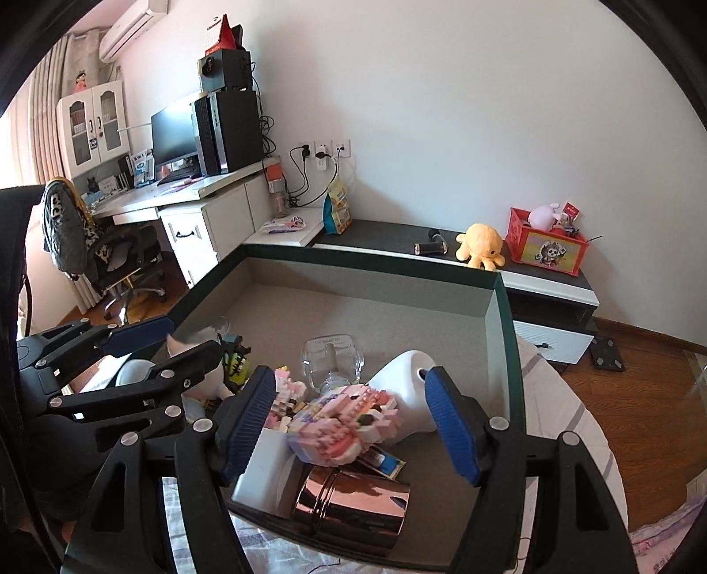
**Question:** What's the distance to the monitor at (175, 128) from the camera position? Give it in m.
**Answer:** Maybe 1.035 m.

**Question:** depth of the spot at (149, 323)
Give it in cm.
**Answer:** About 16.5 cm from the camera.

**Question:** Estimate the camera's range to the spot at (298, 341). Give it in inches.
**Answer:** Around 9.7 in.

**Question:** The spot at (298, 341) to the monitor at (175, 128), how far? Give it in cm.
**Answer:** I get 155.1 cm.

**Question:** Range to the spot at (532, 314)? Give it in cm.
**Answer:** Roughly 85.0 cm.

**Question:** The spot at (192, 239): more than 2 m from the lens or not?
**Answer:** No

